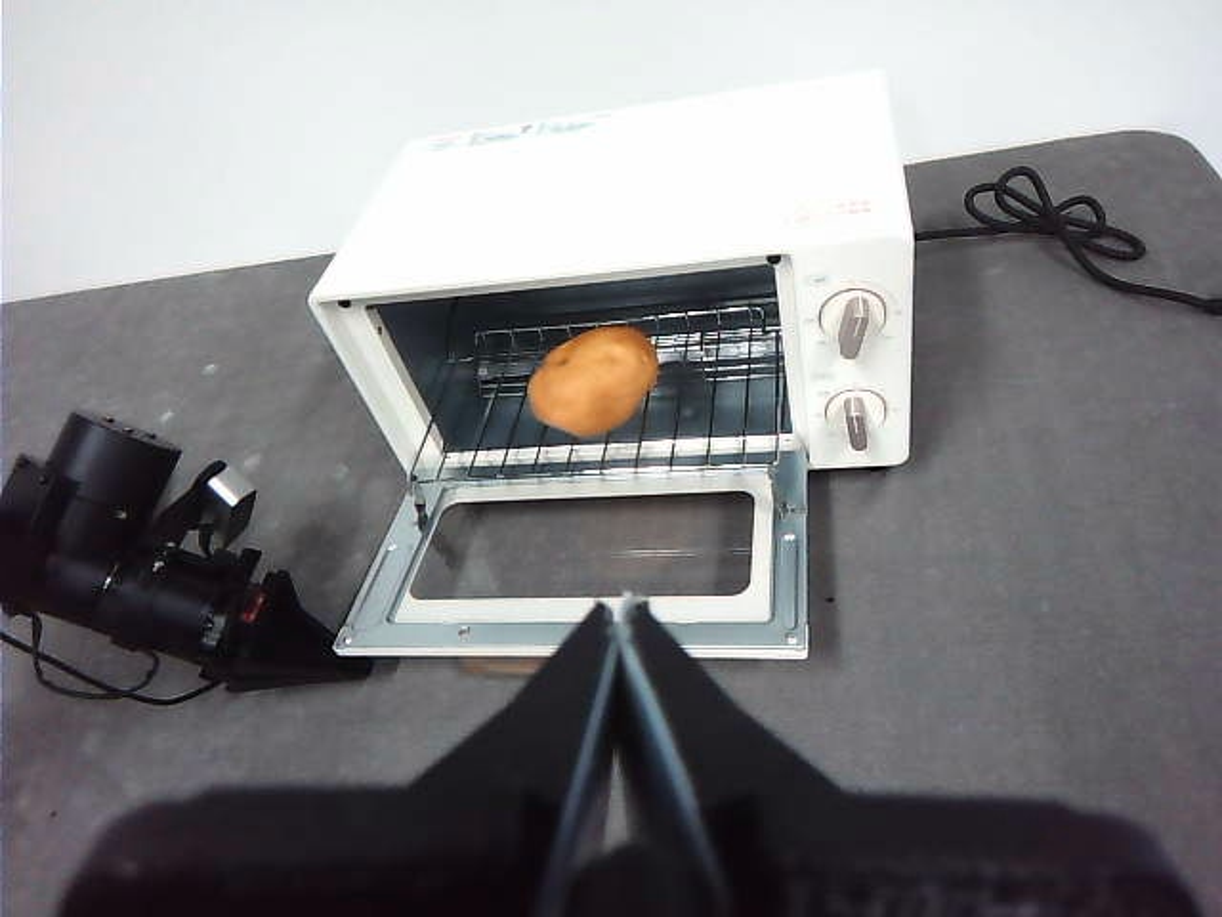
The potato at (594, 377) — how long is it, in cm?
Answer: 8.9
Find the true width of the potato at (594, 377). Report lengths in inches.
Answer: 2.5
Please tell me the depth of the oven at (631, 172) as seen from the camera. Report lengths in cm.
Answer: 55.4
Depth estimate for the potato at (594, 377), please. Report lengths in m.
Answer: 0.535
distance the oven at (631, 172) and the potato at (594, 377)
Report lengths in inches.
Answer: 5.4
